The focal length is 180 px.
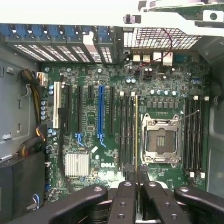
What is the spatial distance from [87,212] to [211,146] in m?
0.308

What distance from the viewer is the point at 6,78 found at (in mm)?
269

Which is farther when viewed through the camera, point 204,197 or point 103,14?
point 103,14

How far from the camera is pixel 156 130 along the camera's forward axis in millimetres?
341

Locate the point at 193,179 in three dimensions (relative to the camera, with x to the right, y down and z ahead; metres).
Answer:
(0.156, 0.131, 0.338)

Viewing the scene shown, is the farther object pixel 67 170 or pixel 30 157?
pixel 67 170

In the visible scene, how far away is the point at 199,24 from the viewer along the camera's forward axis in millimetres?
214

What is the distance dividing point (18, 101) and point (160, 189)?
0.271 metres

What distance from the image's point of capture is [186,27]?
0.208 meters

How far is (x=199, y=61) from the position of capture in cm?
32.2

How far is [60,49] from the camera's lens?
27.6 centimetres

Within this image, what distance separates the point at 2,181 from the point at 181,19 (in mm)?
290

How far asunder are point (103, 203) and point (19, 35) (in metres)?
0.240

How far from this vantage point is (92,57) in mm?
310

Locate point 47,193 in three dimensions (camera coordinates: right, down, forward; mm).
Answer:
(-123, 156, 357)

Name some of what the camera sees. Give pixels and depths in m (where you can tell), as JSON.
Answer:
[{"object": "empty processor socket", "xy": [161, 140], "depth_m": 0.344}, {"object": "ram", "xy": [136, 135]}]

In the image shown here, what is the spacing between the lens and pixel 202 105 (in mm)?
337

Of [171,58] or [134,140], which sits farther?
[134,140]
